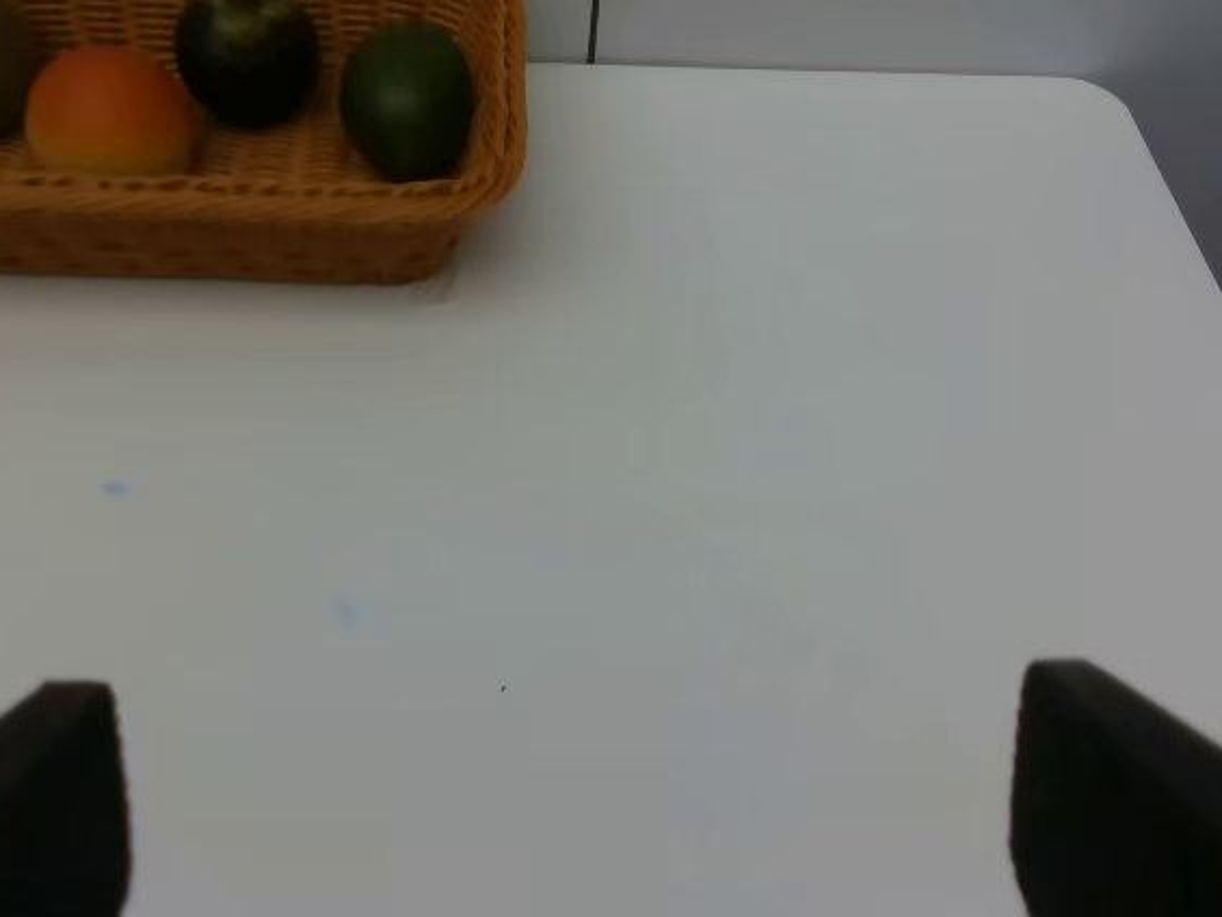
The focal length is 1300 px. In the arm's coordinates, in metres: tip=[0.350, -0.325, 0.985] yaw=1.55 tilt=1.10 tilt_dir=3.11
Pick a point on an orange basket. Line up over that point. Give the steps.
Orange basket: at (282, 204)
Going straight down, the gripper lands: below the image
Error right in the image ≈ -0.091 m
Error up in the image ≈ 0.317 m
Image right, in the arm's axes = (cos(yaw), sin(yaw)) = (cos(1.55), sin(1.55)) = (0.021, 1.000)
Image up, in the arm's axes = (-sin(yaw), cos(yaw)) = (-1.000, 0.021)
Move = error right × image right + error up × image up = -0.091 × (0.021, 1.000) + 0.317 × (-1.000, 0.021) = (-0.319, -0.084) m
Target = tip + move = (0.350, -0.325) + (-0.319, -0.084) = (0.031, -0.409) m
Distance to move = √((-0.319)² + (-0.084)²) = 0.330 m
Lined up before moving (within 0.02 m)? 0.330 ≥ 0.02, so no
